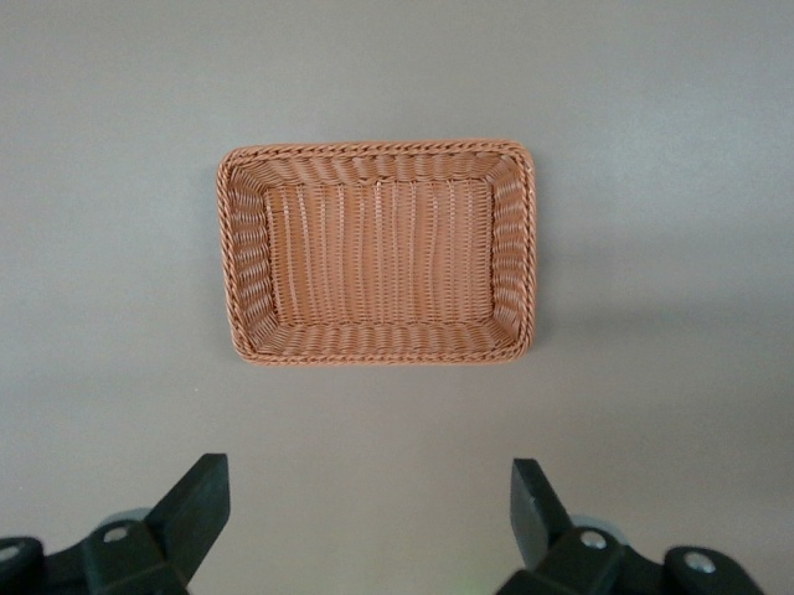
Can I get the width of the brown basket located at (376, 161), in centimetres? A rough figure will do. 24 cm
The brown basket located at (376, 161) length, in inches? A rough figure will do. 14 in
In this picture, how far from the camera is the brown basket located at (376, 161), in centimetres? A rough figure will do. 53 cm
